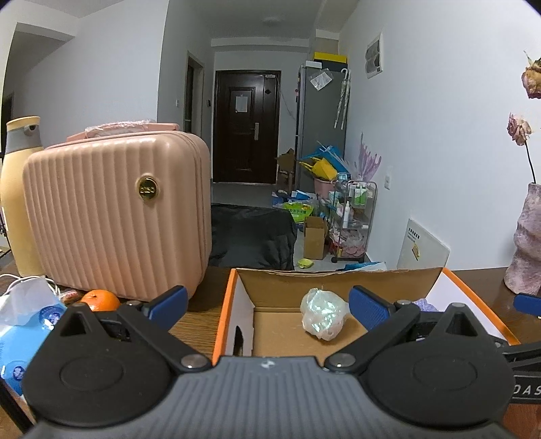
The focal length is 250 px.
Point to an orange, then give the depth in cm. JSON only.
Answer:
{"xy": [100, 300], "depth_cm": 25.6}

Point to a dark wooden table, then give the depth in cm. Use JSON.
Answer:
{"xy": [200, 317], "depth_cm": 32.2}

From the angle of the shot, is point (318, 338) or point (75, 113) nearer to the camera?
point (318, 338)

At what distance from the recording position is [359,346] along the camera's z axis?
0.066 meters

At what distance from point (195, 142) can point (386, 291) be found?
344 mm

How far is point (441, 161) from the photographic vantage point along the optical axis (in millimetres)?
997

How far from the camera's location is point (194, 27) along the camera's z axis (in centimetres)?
257.1

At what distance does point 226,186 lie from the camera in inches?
174.60

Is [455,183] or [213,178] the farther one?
[213,178]

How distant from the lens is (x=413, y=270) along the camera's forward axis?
32.8 cm

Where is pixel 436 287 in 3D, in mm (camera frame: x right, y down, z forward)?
(267, 99, 333)

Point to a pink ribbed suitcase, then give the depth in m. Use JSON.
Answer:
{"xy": [118, 216], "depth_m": 0.271}

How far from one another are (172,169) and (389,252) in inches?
63.11

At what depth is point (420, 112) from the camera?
1143mm

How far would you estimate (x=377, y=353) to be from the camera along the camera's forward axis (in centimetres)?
6.3

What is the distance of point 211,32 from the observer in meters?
3.183

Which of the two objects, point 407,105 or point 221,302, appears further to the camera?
point 407,105

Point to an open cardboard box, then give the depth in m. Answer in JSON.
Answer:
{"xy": [338, 280], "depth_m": 0.326}

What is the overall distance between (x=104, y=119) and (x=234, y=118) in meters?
2.517

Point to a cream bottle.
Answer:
(17, 189)

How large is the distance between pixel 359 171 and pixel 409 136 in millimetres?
915

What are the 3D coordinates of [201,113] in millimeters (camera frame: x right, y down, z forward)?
(-1051, -1729, 3529)
